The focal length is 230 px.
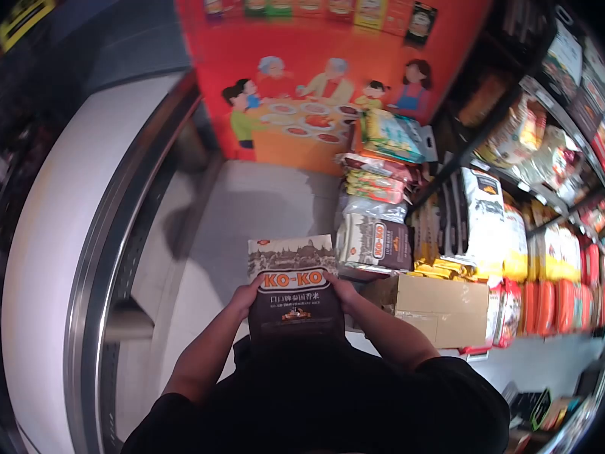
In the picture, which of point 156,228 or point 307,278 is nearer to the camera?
point 307,278

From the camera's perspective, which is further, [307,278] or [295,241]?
[295,241]

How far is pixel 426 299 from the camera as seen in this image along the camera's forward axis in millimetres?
893

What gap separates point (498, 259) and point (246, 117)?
1901 millimetres

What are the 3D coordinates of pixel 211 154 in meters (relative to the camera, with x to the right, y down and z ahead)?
(-0.771, -0.624, 1.813)

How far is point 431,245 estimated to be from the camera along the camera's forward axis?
3.613 ft

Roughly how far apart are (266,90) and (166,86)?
0.597m

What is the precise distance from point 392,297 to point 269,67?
130.7 centimetres

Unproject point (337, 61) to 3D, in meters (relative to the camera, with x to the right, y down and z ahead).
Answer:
(0.185, -0.839, 0.950)

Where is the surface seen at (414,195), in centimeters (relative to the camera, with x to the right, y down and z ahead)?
(71.3, -19.9, 135.1)

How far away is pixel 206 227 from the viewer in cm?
168.6

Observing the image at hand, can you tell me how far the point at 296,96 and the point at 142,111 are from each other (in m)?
0.846

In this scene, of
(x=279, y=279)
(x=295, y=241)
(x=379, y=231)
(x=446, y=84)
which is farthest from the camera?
(x=379, y=231)

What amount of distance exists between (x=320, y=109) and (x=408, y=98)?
21.08 inches

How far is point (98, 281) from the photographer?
674 mm

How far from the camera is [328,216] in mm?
1992

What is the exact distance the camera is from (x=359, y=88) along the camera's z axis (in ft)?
3.608

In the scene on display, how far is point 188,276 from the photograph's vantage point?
153.6 cm

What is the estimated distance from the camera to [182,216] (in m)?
1.631

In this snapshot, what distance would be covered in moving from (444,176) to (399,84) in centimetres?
54.2

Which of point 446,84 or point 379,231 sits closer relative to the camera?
point 446,84

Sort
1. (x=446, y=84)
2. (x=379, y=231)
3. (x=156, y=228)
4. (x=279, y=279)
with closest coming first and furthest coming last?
(x=279, y=279), (x=446, y=84), (x=379, y=231), (x=156, y=228)

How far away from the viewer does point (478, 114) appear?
70.8cm
